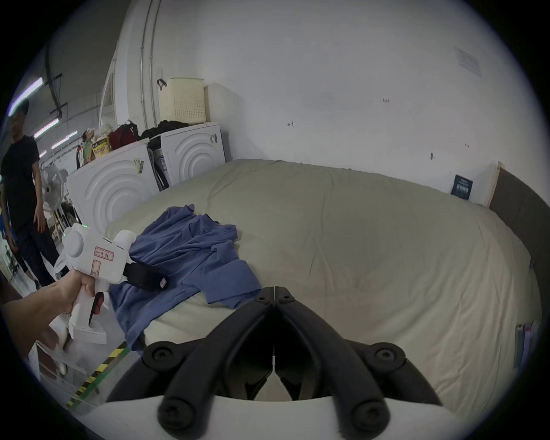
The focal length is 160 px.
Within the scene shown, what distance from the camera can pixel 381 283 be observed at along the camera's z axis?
256mm

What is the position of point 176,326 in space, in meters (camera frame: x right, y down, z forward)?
(-0.174, 0.189, 0.212)

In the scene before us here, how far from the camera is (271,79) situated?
2.943 feet

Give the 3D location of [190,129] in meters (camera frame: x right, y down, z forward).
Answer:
(-0.608, -0.651, 0.947)

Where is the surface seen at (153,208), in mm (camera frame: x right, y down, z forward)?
(-555, -51, 604)

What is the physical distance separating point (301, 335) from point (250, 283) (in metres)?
0.231

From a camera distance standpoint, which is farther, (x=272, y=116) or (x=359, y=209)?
(x=272, y=116)

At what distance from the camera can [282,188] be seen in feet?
2.138

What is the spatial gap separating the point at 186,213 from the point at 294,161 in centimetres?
90.4

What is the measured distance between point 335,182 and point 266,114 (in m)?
0.813

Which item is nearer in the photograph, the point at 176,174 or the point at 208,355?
the point at 208,355

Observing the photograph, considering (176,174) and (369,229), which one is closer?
(369,229)

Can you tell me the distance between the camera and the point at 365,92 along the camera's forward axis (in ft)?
2.214

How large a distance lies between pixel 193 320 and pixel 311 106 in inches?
47.52

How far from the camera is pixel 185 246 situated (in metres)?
0.369

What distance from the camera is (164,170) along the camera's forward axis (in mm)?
900

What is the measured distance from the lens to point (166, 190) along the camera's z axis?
2.577 ft

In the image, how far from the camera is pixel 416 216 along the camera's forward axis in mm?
427

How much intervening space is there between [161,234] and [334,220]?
534 mm

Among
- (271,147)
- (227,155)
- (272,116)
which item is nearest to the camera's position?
(272,116)

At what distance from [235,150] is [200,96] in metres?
0.641

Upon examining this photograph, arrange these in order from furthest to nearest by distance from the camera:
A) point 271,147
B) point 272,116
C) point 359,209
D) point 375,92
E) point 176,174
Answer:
1. point 271,147
2. point 272,116
3. point 176,174
4. point 375,92
5. point 359,209

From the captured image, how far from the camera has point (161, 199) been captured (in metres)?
0.684
